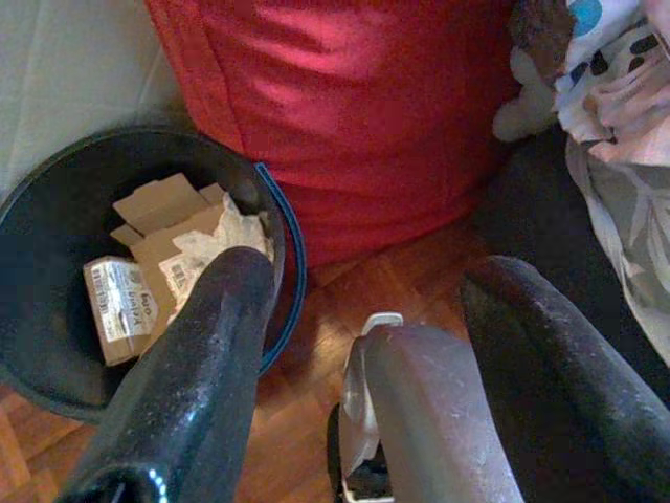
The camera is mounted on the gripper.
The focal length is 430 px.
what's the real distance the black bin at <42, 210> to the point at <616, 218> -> ~59.9 centimeters
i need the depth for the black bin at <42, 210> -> ~45.6 centimeters
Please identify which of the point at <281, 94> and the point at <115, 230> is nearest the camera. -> The point at <281, 94>
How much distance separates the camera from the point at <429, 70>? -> ~39.3 centimeters
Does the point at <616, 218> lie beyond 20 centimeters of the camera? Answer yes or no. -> Yes
